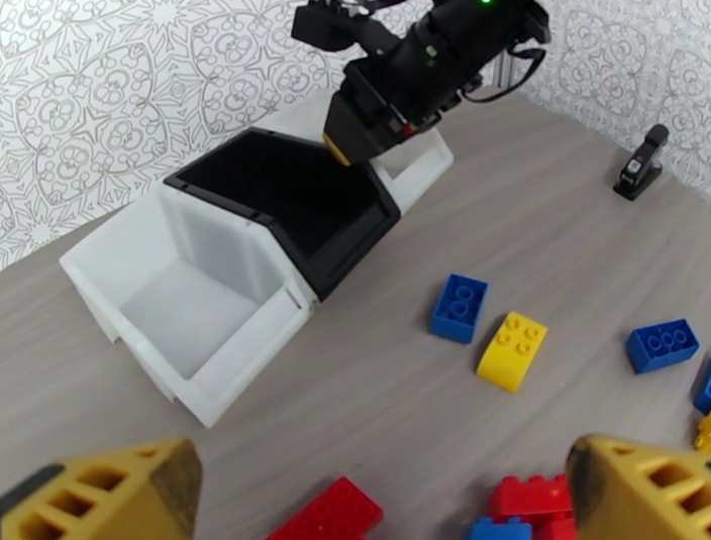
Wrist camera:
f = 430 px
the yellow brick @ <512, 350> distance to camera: 27.1 cm.
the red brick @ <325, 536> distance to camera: 18.8 cm.
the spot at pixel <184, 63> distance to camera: 44.1 cm.
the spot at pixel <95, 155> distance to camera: 43.8 cm.
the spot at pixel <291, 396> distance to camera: 27.6 cm.
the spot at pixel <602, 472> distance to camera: 7.2 cm.
